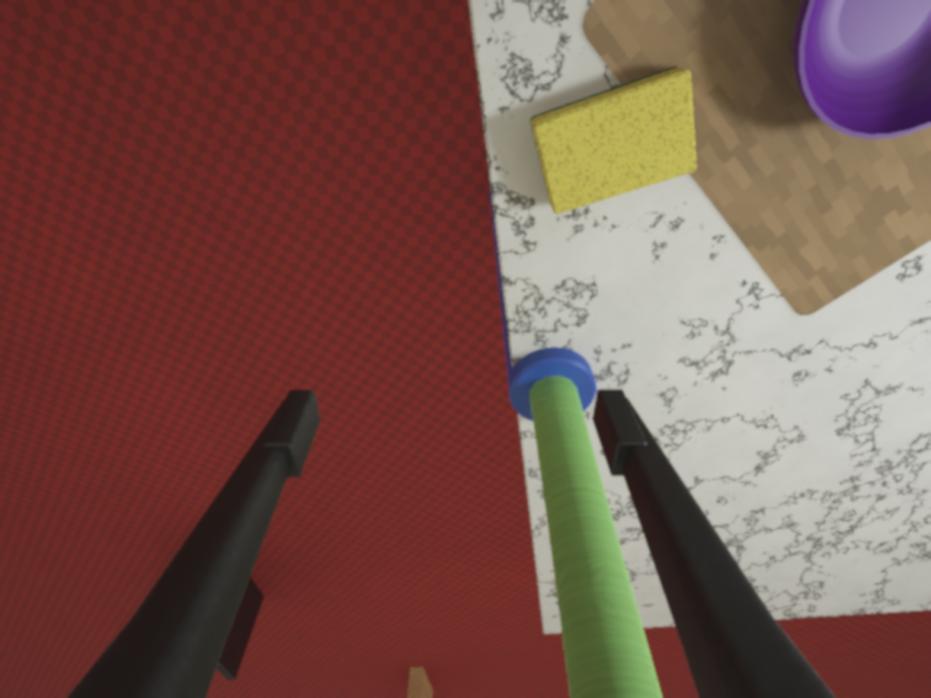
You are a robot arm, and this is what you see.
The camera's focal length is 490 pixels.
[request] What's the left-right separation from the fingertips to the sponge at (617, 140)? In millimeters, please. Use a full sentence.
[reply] The side-to-side move that centers the gripper on the sponge at (617, 140) is 115 mm right.
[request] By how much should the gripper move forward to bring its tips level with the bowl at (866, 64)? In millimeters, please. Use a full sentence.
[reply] Counting only the direction the gripper points, the bowl at (866, 64) is ahead of the jaw tips by 307 mm.
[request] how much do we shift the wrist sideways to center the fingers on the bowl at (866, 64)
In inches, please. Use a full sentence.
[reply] The TCP must translate sideways to align with the bowl at (866, 64), by 11.4 in right.
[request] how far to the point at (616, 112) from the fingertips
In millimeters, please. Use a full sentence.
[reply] The separation between the fingertips and the point at (616, 112) measures 311 mm.
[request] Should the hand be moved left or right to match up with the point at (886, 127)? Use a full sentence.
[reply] In the photo, the point at (886, 127) is found to the right of the gripper.
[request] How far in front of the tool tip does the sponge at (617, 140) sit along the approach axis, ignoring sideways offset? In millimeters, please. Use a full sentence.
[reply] Moving straight along its axis, the tool tip reaches the level of the sponge at (617, 140) after 290 mm.
